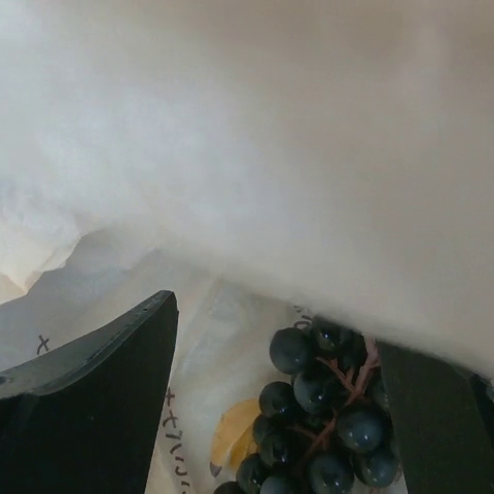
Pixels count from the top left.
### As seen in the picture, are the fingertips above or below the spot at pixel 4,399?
above

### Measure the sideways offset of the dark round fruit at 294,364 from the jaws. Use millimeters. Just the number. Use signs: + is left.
-8

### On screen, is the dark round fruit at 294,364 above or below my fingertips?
below

